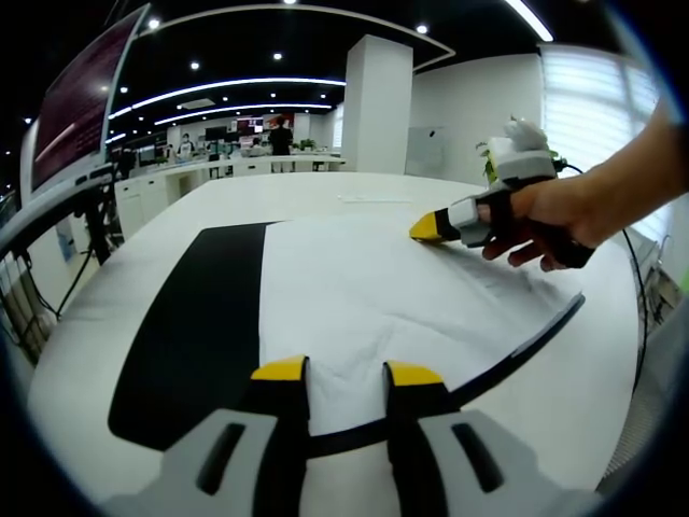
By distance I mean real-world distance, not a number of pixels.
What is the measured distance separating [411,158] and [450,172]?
0.782 m

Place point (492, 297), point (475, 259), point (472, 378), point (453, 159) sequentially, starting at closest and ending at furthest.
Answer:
point (472, 378) < point (492, 297) < point (475, 259) < point (453, 159)

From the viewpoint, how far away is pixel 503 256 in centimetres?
24.8

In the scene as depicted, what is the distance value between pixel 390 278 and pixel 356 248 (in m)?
0.068

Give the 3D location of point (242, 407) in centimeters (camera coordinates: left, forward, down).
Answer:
(4.0, 6.6, 5.7)

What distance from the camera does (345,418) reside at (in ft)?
0.293

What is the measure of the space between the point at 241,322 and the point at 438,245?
235mm

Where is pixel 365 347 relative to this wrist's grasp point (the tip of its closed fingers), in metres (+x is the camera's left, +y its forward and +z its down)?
(-0.008, 0.016, -0.004)

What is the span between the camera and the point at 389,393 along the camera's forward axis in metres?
0.090

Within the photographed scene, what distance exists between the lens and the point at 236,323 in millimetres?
145

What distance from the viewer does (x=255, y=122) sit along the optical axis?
4.013 m

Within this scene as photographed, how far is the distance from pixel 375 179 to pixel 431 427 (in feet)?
2.887

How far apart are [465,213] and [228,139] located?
567.5 cm

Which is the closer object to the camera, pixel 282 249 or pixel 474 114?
pixel 282 249

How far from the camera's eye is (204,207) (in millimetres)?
428

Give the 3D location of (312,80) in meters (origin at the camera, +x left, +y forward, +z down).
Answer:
(0.754, 3.783, -3.889)

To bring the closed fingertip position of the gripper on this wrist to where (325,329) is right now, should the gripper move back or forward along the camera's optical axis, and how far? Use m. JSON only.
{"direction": "forward", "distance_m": 0.029}

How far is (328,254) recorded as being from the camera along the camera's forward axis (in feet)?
0.788

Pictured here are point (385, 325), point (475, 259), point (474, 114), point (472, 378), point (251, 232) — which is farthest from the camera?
point (474, 114)

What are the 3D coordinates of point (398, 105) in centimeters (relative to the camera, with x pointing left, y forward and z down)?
(-67.8, 242.9, -201.4)

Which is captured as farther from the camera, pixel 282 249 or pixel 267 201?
pixel 267 201

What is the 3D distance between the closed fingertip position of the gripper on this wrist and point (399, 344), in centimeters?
3.5

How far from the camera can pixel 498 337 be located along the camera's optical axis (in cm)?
12.9

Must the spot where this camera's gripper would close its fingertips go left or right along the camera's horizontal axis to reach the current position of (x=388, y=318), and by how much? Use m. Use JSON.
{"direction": "right", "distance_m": 0.025}

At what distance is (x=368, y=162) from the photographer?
2680 millimetres

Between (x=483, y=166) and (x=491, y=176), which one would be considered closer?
(x=491, y=176)

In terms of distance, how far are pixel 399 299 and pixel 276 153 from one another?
4.539 meters
